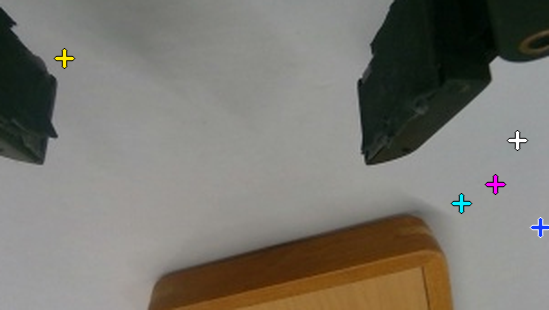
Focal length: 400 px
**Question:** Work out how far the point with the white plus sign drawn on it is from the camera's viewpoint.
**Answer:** approx. 14.8 cm

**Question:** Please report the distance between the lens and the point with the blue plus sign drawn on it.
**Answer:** approx. 16.9 cm

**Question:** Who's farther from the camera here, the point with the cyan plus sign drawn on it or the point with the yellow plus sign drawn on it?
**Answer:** the point with the cyan plus sign drawn on it

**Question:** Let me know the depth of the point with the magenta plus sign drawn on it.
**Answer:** approx. 15.7 cm

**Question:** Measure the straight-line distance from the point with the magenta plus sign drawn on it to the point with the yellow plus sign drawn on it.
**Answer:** approx. 16.2 cm

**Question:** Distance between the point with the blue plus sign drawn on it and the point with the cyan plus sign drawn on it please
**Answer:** approx. 3.7 cm

